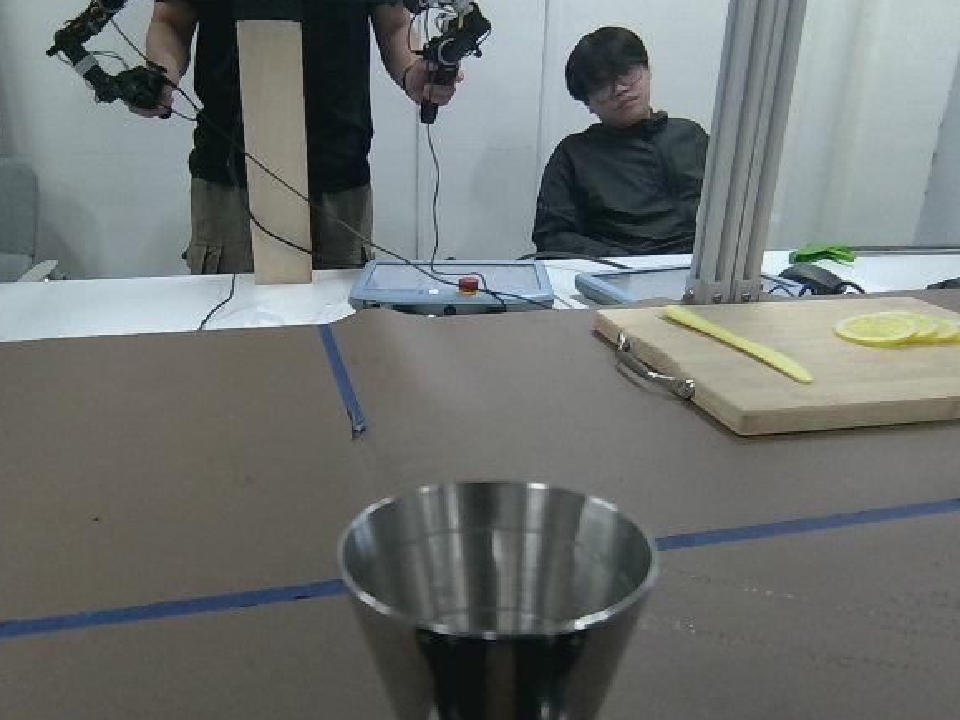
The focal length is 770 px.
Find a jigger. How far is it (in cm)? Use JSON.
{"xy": [513, 697], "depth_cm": 17.6}
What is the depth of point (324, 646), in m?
0.301
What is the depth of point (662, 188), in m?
1.943
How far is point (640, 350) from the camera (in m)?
0.609
